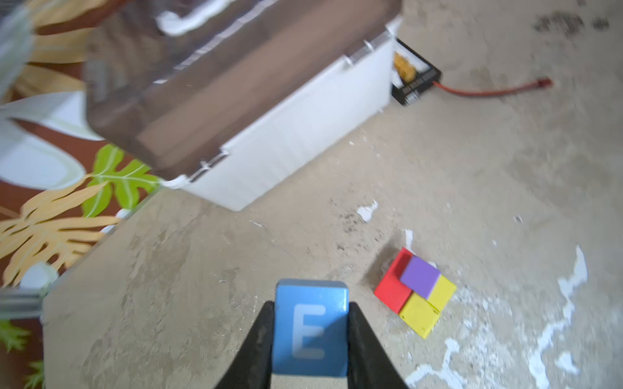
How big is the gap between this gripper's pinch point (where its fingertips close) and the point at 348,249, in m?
0.211

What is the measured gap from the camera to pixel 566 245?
0.234m

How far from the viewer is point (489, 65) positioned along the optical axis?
13.18 inches

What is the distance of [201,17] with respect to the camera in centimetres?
18.2

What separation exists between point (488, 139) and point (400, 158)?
0.371 ft

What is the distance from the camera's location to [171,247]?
1.263ft

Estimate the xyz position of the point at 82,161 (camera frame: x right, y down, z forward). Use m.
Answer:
(-0.392, -0.048, 0.376)

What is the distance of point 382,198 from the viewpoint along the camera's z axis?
12.15 inches

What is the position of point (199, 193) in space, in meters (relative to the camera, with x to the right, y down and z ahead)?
(-0.142, 0.002, 0.279)

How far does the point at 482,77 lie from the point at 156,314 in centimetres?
61.2

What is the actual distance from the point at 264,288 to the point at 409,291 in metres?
0.190

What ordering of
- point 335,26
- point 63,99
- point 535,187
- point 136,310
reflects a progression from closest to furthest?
point 335,26 → point 535,187 → point 63,99 → point 136,310

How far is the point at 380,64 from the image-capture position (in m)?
0.271

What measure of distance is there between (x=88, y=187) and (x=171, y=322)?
289 mm

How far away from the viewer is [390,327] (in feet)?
0.826

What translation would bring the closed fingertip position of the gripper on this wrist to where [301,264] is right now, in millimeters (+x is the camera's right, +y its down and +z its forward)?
(-12, 45, 214)

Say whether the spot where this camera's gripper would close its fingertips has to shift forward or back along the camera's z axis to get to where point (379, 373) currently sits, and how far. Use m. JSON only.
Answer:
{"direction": "back", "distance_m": 0.035}

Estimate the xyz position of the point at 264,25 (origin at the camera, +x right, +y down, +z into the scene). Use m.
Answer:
(-0.039, -0.133, 0.187)

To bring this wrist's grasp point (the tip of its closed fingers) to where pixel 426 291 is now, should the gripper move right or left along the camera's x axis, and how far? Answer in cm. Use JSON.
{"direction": "right", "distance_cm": 11.6}

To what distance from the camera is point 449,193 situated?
285 mm

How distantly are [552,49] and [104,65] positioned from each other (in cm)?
55.8

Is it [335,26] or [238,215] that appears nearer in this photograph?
[335,26]

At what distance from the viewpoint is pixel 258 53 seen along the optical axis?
7.88 inches

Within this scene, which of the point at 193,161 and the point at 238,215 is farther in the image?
the point at 238,215

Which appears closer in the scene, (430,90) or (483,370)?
(483,370)

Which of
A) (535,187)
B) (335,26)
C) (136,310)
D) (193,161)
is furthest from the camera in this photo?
(136,310)

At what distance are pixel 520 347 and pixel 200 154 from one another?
0.376 meters
